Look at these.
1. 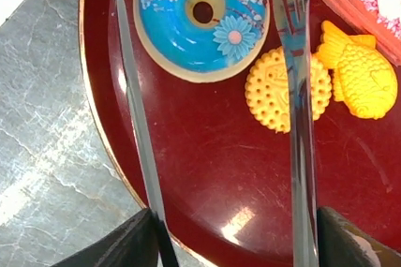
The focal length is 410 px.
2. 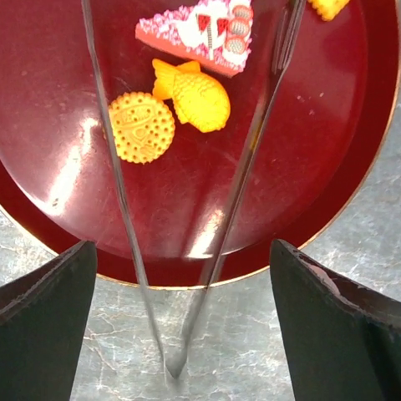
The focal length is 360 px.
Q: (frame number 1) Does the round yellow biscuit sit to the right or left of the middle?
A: Right
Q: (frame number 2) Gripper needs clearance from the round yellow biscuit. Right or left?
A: Right
